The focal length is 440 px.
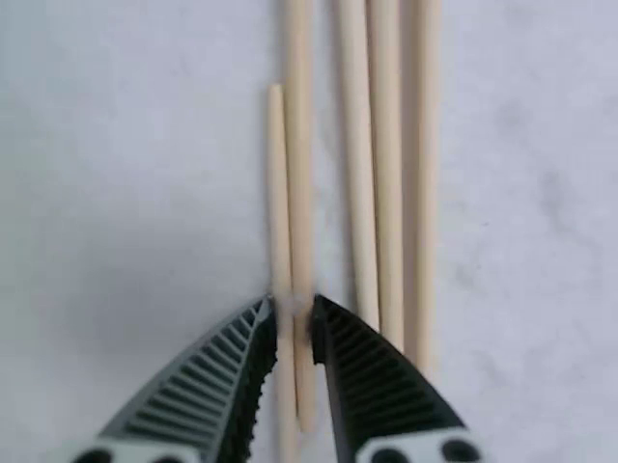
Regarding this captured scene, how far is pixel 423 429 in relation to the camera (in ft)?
0.276

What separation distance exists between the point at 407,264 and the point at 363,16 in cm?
7.2

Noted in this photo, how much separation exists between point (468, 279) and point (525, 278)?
1.8 cm

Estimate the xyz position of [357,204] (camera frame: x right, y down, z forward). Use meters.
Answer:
(0.017, -0.006, 0.124)

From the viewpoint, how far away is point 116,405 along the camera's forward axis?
0.157 meters

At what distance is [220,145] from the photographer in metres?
0.117

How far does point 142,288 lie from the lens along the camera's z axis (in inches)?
5.34

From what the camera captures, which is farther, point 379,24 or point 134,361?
point 134,361

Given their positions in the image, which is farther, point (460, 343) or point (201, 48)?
point (460, 343)

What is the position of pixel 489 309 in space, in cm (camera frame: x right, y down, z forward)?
(6.1, 2.6, 14.2)

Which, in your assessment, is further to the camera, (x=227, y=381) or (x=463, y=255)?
(x=463, y=255)

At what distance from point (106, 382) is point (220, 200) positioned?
0.081m

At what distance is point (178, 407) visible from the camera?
0.089 meters

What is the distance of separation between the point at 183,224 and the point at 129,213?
0.050 feet

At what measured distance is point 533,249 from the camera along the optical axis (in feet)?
0.434

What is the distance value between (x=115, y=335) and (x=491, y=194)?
0.407 ft

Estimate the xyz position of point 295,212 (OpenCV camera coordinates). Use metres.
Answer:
(-0.001, -0.004, 0.125)

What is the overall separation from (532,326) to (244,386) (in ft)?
0.329

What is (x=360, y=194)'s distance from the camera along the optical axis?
12.3 cm

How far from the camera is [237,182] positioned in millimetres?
122

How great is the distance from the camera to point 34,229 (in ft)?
0.416
